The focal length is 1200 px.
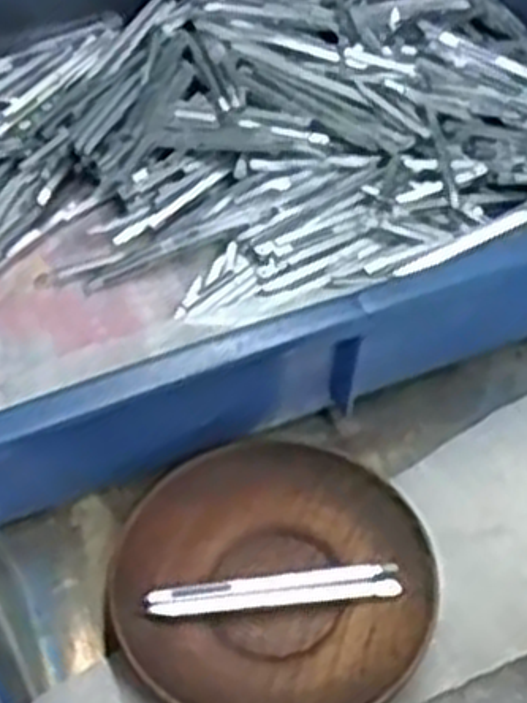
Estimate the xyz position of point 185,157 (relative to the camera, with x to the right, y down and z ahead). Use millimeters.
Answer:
(-36, -90, 551)

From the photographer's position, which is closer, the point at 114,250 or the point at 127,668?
the point at 127,668

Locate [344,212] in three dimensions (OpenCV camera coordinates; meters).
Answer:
(0.036, -0.062, 0.535)

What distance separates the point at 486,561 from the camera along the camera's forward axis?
453 mm

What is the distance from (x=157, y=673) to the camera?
0.413 metres

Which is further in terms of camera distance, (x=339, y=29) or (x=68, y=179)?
(x=339, y=29)

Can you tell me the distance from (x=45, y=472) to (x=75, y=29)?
268mm

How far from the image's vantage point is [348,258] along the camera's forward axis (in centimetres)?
51.8

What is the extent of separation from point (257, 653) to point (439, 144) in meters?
0.251

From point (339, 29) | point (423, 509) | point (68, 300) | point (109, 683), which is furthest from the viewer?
point (339, 29)

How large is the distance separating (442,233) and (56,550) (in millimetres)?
213

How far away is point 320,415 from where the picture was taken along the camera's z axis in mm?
494

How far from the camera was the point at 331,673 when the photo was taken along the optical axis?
414 millimetres

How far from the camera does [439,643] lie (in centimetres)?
41.7

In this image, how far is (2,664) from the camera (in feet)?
1.408

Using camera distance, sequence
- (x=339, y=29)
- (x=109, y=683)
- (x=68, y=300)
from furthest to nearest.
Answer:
1. (x=339, y=29)
2. (x=68, y=300)
3. (x=109, y=683)

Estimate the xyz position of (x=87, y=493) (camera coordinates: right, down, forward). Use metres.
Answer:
(-0.068, 0.055, 0.463)

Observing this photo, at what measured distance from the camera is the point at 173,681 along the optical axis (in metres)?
0.411

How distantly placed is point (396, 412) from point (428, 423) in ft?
0.047

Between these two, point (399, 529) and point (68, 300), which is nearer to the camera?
point (399, 529)

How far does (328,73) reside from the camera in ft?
1.906

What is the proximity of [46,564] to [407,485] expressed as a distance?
0.143 metres

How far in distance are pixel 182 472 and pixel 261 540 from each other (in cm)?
4.0
